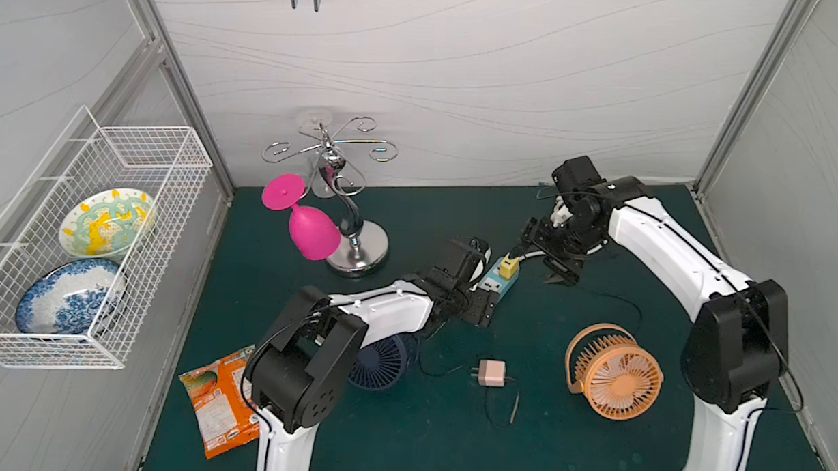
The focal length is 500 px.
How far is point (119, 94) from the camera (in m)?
0.826
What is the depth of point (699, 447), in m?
0.622
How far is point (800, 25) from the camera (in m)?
0.928
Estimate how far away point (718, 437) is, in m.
0.582
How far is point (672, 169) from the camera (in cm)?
124.7
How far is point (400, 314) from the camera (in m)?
0.653
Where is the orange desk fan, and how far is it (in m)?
(619, 377), 0.823 m
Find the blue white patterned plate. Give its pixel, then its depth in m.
(65, 299), 0.636 m
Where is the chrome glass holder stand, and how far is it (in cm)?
(363, 246), 111.9 cm
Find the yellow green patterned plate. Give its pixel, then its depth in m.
(104, 224), 0.714 m
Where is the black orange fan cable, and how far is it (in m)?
(622, 297), 1.035 m
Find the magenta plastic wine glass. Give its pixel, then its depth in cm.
(314, 234), 92.7 cm
